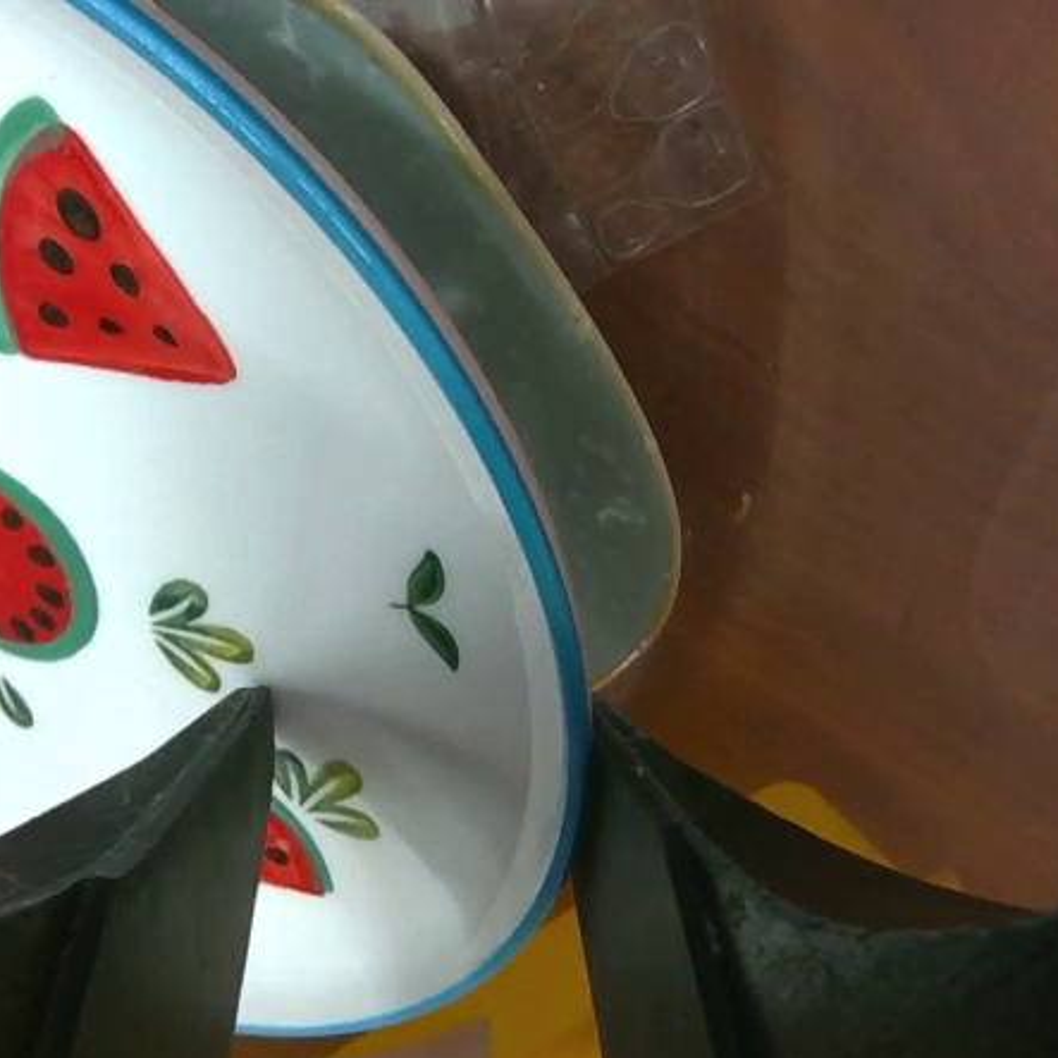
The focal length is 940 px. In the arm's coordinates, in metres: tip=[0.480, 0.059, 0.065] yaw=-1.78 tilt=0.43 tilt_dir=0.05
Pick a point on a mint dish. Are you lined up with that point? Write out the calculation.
Mint dish: at (569, 431)
Going straight down, the gripper lands at: (411, 700)
Offset right in the picture ≈ 0.022 m
Offset up in the picture ≈ 0.039 m
Picture right, in the arm's axes = (cos(yaw), sin(yaw)) = (cos(-1.78), sin(-1.78)) = (-0.208, -0.978)
Picture up, in the arm's axes = (-sin(yaw), cos(yaw)) = (0.978, -0.208)
Move = offset right × picture right + offset up × picture up = 0.022 × (-0.208, -0.978) + 0.039 × (0.978, -0.208) = (0.034, -0.030) m
New position = tip + move = (0.480, 0.059) + (0.034, -0.030) = (0.514, 0.029) m
Length of the move = √(0.034² + (-0.030)²) = 0.045 m
Lined up (within 0.02 m)? 0.045 ≥ 0.02, so no
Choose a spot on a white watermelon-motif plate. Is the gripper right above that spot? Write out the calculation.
White watermelon-motif plate: at (68, 478)
Going straight down, the gripper lands at: (411, 700)
Offset right in the picture ≈ -0.051 m
Offset up in the picture ≈ 0.036 m
Picture right, in the arm's axes = (cos(yaw), sin(yaw)) = (cos(-1.78), sin(-1.78)) = (-0.208, -0.978)
Picture up, in the arm's axes = (-sin(yaw), cos(yaw)) = (0.978, -0.208)
Move = offset right × picture right + offset up × picture up = -0.051 × (-0.208, -0.978) + 0.036 × (0.978, -0.208) = (0.046, 0.042) m
New position = tip + move = (0.480, 0.059) + (0.046, 0.042) = (0.526, 0.101) m
Length of the move = √(0.046² + 0.042²) = 0.062 m
Lined up (within 0.02 m)? 0.062 ≥ 0.02, so no
